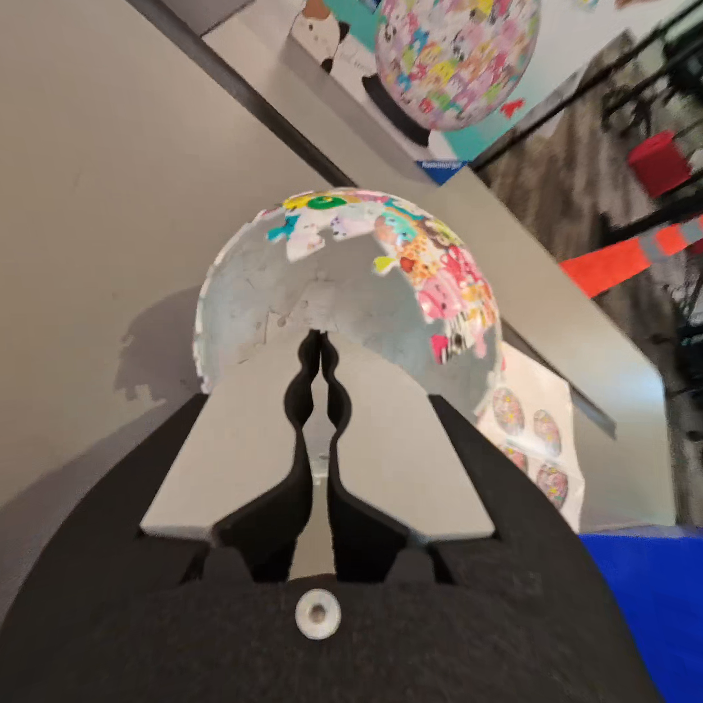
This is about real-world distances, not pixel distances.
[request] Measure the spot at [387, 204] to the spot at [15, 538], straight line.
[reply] My estimate is 193 millimeters.
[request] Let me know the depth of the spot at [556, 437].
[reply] It's 377 millimeters away.
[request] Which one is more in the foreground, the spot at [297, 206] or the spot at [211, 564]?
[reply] The spot at [211, 564] is closest.
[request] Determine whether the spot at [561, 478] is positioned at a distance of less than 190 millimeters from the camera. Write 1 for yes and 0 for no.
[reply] 0
